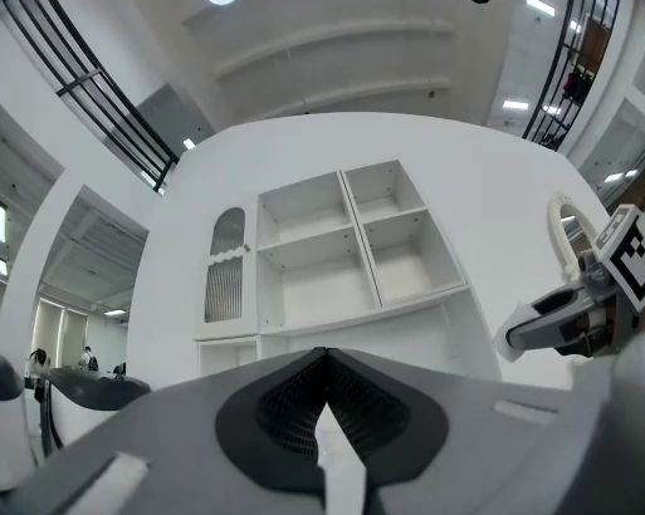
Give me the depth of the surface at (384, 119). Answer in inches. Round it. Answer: About 51 inches.
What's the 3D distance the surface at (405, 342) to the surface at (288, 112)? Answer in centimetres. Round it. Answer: About 489 centimetres, straight-line.
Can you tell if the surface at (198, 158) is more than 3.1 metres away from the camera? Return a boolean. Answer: False
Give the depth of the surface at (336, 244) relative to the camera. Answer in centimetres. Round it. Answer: It's roughly 76 centimetres from the lens.
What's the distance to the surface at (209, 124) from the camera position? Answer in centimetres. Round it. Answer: It's 272 centimetres away.
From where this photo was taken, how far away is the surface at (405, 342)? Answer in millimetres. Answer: I'd estimate 675 millimetres.
